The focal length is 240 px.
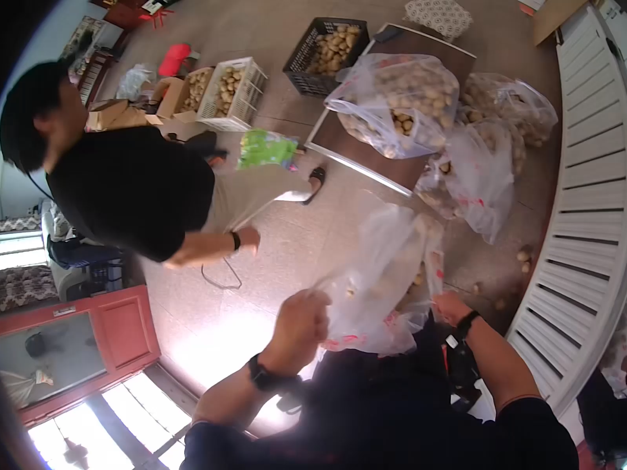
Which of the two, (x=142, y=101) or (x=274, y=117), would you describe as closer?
(x=274, y=117)

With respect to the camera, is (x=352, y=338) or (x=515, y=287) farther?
(x=515, y=287)

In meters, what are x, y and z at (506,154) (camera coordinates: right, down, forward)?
(0.971, -0.428, 0.887)

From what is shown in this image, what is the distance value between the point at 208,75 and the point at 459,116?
175.2 cm

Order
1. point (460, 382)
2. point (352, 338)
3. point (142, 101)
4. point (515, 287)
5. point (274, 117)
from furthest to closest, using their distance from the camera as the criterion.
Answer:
point (142, 101) → point (274, 117) → point (515, 287) → point (460, 382) → point (352, 338)

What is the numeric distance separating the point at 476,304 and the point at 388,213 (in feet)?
3.368

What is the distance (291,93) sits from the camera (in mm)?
1466

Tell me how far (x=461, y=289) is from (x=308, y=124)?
1373 millimetres

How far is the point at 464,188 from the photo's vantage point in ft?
2.818

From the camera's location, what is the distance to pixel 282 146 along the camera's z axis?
3.925ft

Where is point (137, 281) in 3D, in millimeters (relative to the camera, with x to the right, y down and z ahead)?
(-1969, 492, 2099)

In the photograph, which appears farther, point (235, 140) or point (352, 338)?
point (235, 140)

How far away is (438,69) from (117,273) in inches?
123.45

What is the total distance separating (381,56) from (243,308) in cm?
177.6

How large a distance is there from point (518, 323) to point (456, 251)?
58.5 cm

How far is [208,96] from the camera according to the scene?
1403 mm

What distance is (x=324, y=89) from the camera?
4.064 ft

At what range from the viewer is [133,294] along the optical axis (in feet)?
6.812

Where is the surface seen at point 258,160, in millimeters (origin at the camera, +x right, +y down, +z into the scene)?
(-301, -396, 1225)

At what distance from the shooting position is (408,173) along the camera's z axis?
100.6 centimetres

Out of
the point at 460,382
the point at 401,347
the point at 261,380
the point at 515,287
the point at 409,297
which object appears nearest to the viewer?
the point at 261,380

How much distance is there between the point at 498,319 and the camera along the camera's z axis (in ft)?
3.580

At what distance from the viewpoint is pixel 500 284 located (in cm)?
112.6
